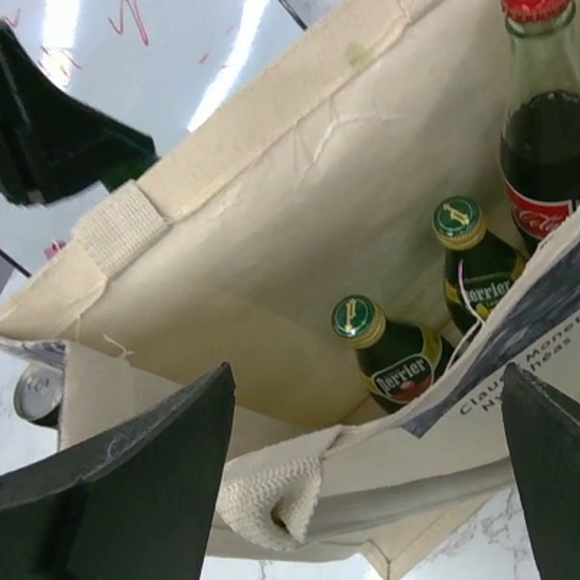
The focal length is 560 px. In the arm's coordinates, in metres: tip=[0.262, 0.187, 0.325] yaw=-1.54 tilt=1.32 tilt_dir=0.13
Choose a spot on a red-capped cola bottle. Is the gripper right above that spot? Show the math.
Red-capped cola bottle: pixel (546, 131)
Spot straight below the gripper: (524, 496)
Gap right in the image ~ 0.057 m
Gap up in the image ~ 0.147 m
Image right, in the arm's axes = (cos(yaw), sin(yaw)) = (cos(-1.54), sin(-1.54)) = (0.031, -1.000)
Image up, in the arm's axes = (-sin(yaw), cos(yaw)) = (1.000, 0.031)
Move = gap right * image right + gap up * image up = 0.057 * (0.031, -1.000) + 0.147 * (1.000, 0.031) = (0.149, -0.052) m
New position = tip + move = (0.262, 0.187) + (0.149, -0.052) = (0.411, 0.135) m
Distance to move = sqrt(0.149**2 + (-0.052)**2) = 0.158 m
Lined up (within 0.02 m)? 0.158 >= 0.02, so no
